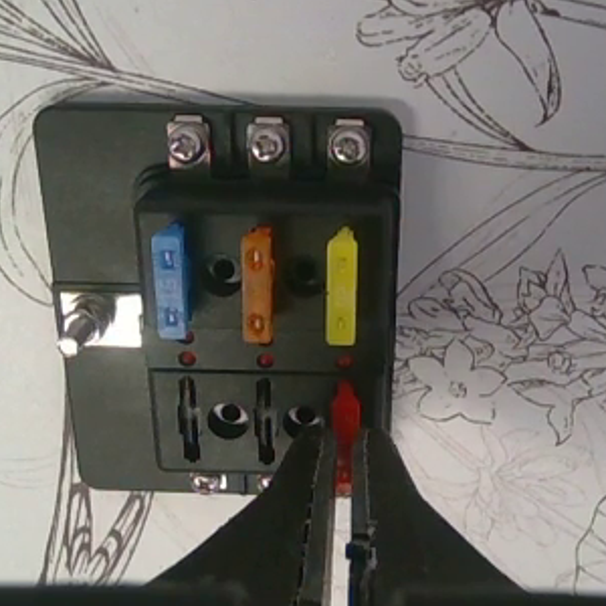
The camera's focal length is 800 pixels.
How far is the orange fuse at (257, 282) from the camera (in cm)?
14.6
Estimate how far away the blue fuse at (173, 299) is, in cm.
14.9
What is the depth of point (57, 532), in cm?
19.4
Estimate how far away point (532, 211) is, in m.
0.161
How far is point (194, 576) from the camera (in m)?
0.080
